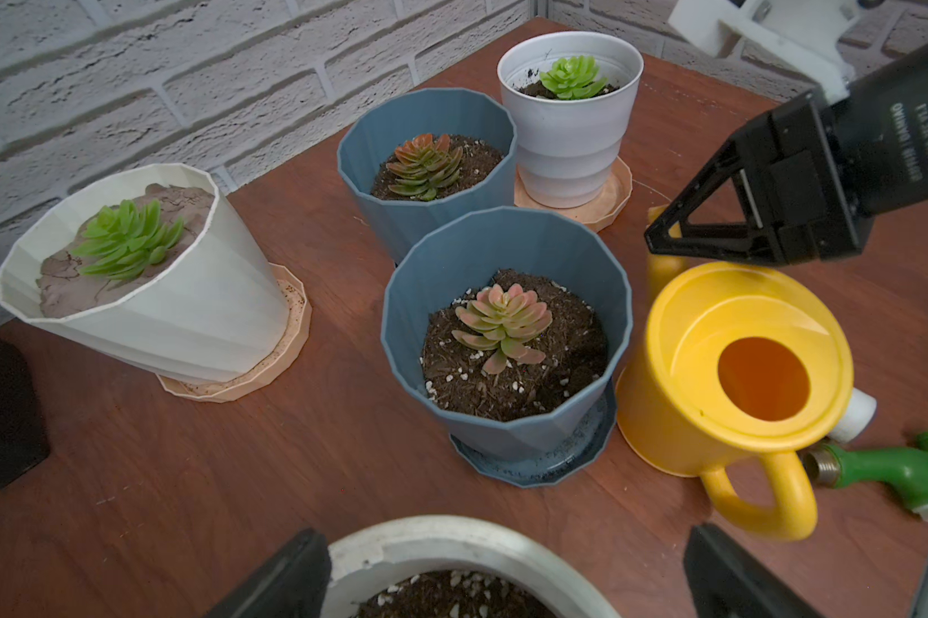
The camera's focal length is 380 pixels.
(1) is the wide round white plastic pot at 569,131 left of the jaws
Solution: No.
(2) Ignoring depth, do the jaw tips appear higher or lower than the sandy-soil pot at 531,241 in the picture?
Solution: Lower.
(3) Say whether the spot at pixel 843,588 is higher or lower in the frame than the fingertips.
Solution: Lower.
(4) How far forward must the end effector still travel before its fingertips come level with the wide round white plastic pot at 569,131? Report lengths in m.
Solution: 0.285 m.
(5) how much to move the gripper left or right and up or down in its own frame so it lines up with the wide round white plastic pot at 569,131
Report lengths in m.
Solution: 0.049 m to the right; 0.080 m up.
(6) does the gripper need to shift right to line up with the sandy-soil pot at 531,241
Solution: Yes.
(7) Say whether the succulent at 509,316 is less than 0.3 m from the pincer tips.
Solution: Yes.
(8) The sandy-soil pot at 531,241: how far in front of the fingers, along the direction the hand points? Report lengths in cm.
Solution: 19.2 cm.
